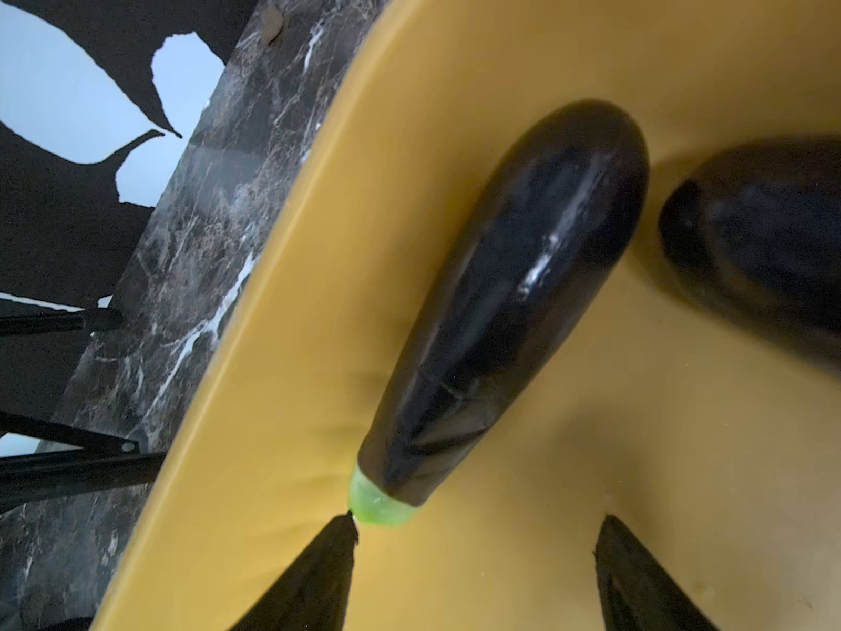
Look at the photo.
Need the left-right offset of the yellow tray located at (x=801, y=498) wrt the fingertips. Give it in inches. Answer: 3.3 inches to the right
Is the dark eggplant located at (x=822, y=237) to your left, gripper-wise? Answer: nope
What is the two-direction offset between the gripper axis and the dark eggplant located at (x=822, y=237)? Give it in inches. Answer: 2.7 inches to the right / 2.8 inches up
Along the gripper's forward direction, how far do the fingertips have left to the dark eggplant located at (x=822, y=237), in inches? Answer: 0.3 inches
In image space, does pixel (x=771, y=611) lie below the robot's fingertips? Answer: yep
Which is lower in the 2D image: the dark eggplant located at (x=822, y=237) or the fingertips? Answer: the fingertips
